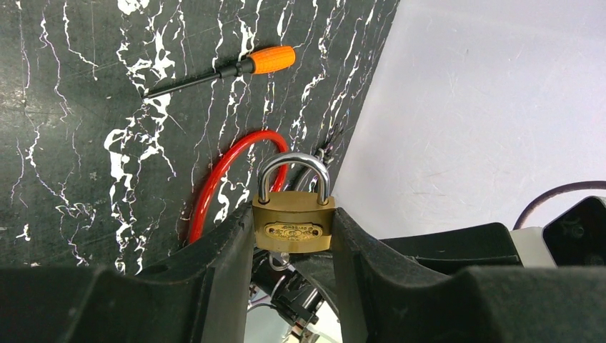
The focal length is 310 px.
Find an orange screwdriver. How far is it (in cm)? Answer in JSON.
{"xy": [268, 60], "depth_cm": 34.5}
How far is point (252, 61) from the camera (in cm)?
33.6
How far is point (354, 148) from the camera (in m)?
0.728
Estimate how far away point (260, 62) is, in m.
0.339
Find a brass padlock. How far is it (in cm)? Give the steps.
Location: (293, 214)
Opposite edges: (252, 202), (334, 202)
Apparent size = 334 - 252 = 82 px
Real size: about 3.6 cm
Distance = focal length * real size / apparent size = 310 * 3.6 / 82 = 13.6 cm
